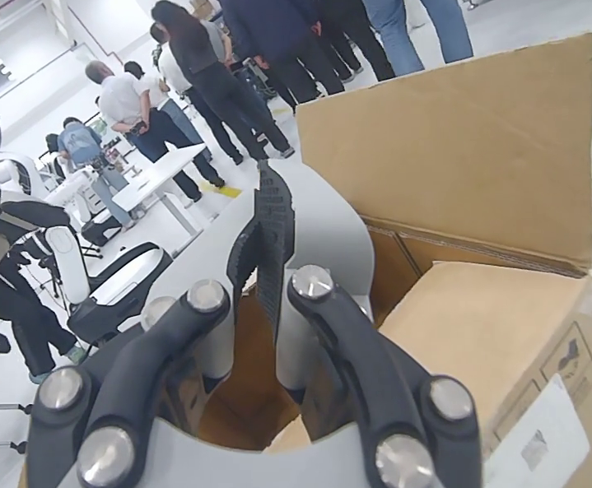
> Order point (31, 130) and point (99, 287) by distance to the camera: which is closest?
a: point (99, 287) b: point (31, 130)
a: point (99, 287)
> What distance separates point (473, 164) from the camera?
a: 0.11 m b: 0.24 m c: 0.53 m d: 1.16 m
b: 0.24 m
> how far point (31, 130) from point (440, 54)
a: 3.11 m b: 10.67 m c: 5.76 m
c: 5.76 m
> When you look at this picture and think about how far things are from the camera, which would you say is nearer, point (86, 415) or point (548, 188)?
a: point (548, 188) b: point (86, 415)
b: point (86, 415)
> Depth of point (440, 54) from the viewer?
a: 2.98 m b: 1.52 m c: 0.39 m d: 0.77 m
a: 2.98 m
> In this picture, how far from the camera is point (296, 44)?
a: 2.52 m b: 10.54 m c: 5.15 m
a: 2.52 m
